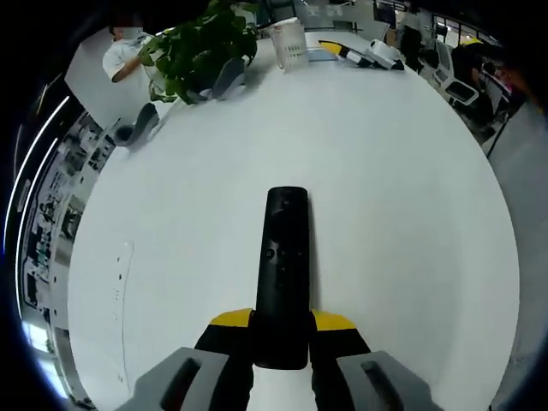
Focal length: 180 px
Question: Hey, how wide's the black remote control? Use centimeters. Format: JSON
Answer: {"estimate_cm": 3.4}

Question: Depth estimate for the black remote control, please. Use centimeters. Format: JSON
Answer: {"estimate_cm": 9.8}

